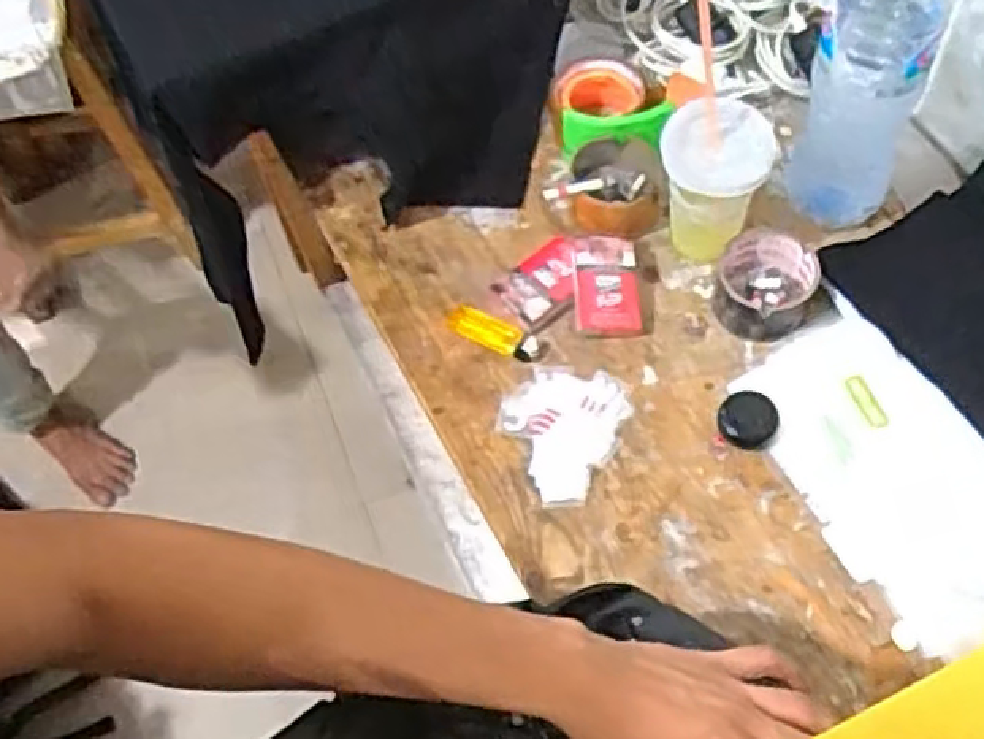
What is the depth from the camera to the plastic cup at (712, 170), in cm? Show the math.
Edges: (710, 94), (710, 266)
Physical size across the line of sight ~ 14.0 cm
Size in the image = 266 - 94 = 172 px
Focal length ~ 990 px
Distance = focal length * physical size / size in the image = 990 * 14.0 / 172 = 80.6 cm
